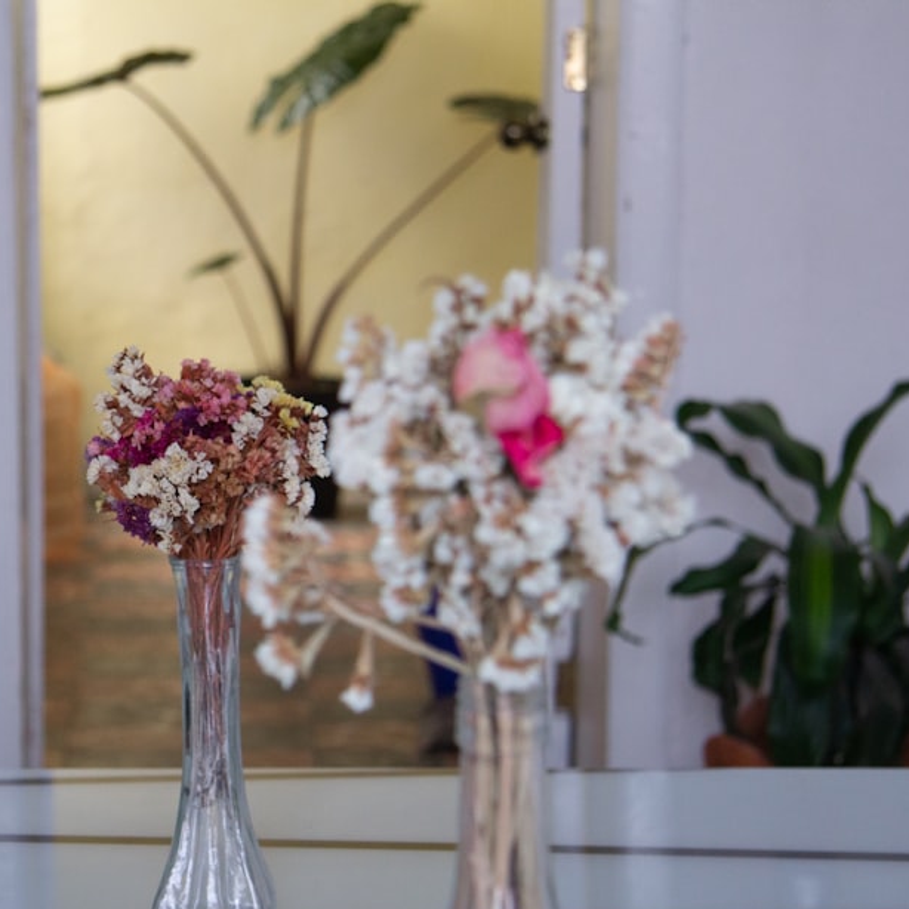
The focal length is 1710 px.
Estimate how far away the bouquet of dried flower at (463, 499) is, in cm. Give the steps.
Edge pixels: (511, 272), (511, 694)
True size ≈ 19.3 cm
Size in pixels = 694 - 272 = 422 px
Distance from the camera = focal length × true size / size in pixels = 1710 × 19.3 / 422 = 78.2 cm
